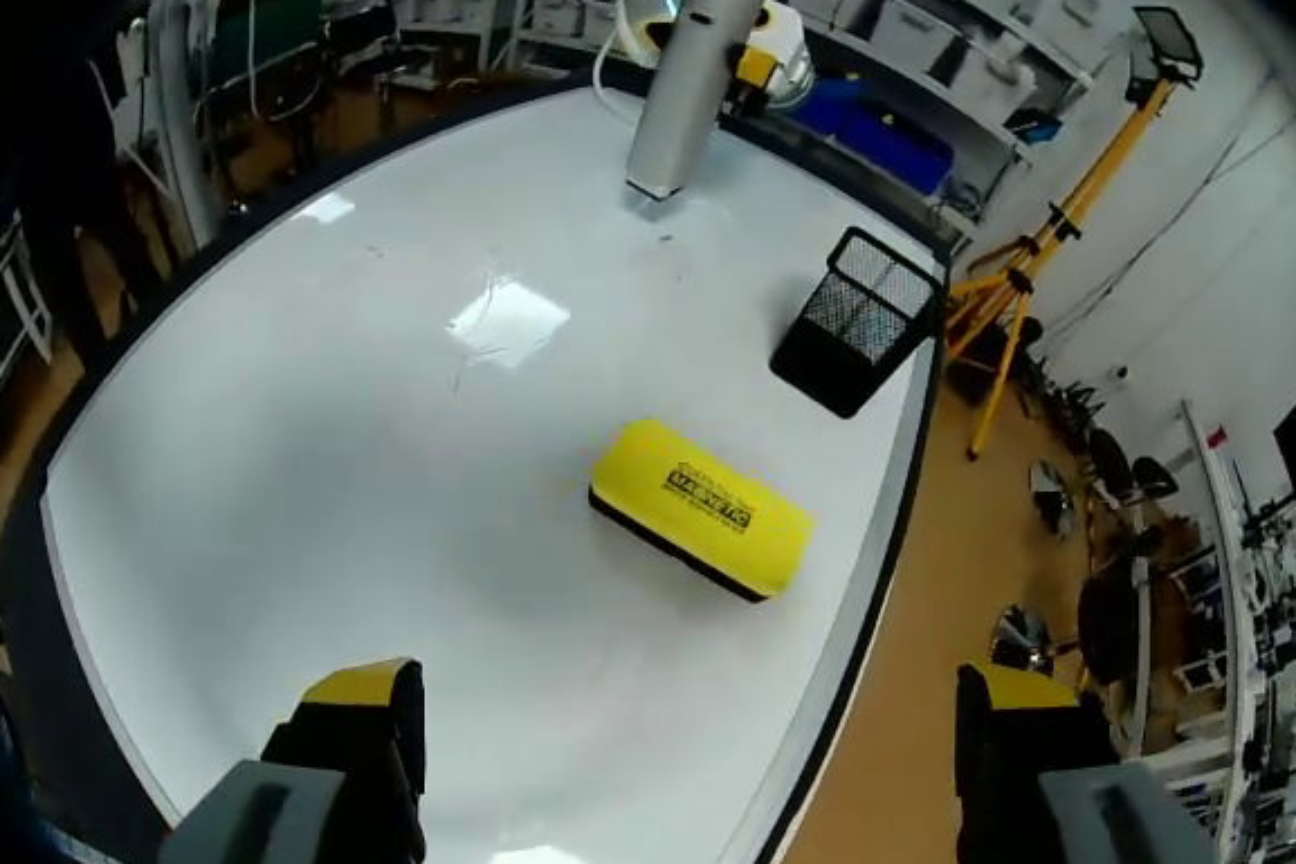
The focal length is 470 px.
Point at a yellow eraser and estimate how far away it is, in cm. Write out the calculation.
Location: (661, 488)
Endpoints: (607, 454), (796, 567)
Size in the image = sqrt((796 - 607)^2 + (567 - 454)^2) = 220 px
True size ≈ 10.8 cm
Distance from the camera = focal length * true size / size in the image = 470 * 10.8 / 220 = 23.1 cm
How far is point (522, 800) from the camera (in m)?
0.16
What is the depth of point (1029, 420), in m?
1.85
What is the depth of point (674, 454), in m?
0.24
